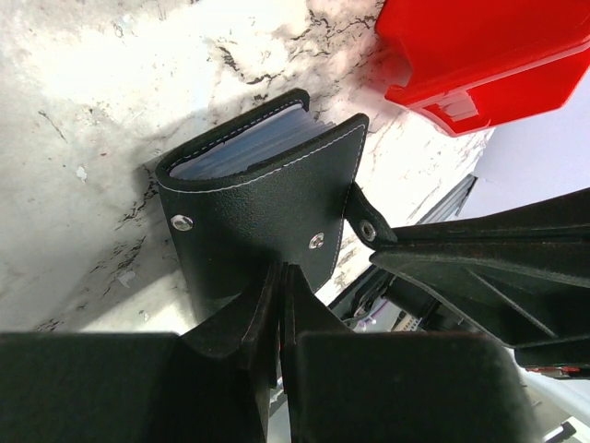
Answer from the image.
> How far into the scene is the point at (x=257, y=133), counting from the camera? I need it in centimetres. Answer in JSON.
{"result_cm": 12.5}
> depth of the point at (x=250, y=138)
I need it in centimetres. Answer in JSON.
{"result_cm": 12.2}
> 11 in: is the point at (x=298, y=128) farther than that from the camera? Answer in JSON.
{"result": false}
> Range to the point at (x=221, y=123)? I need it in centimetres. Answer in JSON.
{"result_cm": 11.9}
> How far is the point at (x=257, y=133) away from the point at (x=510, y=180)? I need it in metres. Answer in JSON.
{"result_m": 0.649}
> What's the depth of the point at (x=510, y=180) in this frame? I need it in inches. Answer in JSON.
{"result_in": 25.2}
